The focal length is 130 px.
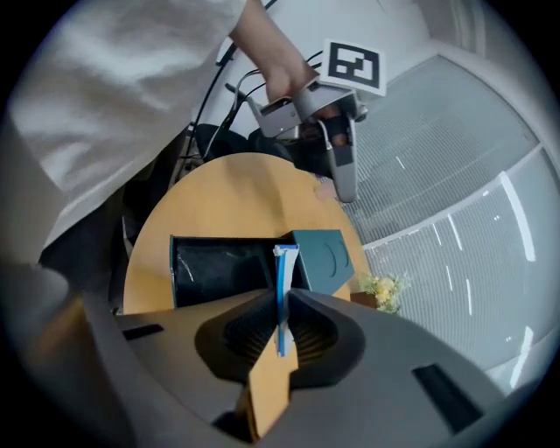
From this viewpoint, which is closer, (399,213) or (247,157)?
(247,157)

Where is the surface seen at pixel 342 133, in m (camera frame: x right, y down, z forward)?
(0.059, -0.088, 0.108)

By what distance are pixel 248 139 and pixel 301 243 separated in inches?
44.04

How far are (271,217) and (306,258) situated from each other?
0.440ft

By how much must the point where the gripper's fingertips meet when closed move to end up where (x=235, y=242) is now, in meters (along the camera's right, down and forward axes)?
(-0.069, -0.022, 0.100)

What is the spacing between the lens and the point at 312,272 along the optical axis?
239 millimetres

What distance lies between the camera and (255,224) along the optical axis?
281mm

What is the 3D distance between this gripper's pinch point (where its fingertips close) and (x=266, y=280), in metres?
0.143

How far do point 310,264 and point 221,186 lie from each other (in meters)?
0.239

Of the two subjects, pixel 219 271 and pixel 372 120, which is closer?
pixel 219 271

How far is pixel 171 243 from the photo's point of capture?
0.410ft

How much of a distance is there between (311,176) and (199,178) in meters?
0.522

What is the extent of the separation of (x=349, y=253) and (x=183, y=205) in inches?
24.85

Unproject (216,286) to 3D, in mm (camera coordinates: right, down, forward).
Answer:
(-100, 95, 177)

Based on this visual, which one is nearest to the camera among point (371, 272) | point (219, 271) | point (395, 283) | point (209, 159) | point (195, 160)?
point (219, 271)

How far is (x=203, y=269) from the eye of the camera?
17.4 cm

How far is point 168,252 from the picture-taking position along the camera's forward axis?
152 millimetres

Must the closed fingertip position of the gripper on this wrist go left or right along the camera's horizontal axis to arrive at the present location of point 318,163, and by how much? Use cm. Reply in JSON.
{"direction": "right", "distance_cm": 5.5}

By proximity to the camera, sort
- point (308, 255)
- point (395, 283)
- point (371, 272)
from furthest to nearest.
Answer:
point (371, 272)
point (395, 283)
point (308, 255)

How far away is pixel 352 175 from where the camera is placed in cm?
13.1

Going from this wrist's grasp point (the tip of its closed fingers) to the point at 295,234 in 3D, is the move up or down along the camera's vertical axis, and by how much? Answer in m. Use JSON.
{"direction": "up", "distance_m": 0.032}

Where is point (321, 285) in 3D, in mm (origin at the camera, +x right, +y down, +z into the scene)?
(77, 122, 240)

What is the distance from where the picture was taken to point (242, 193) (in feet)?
0.950

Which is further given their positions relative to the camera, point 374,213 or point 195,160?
point 195,160

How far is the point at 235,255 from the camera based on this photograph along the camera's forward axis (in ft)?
0.715

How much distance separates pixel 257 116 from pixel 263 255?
224 millimetres

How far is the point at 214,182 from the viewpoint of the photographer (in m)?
0.250
